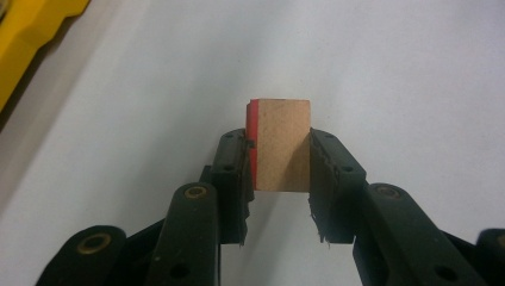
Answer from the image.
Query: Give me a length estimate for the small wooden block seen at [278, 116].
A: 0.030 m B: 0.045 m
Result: A
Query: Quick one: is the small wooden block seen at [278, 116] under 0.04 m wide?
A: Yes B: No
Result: A
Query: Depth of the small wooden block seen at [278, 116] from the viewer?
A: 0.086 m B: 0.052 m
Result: A
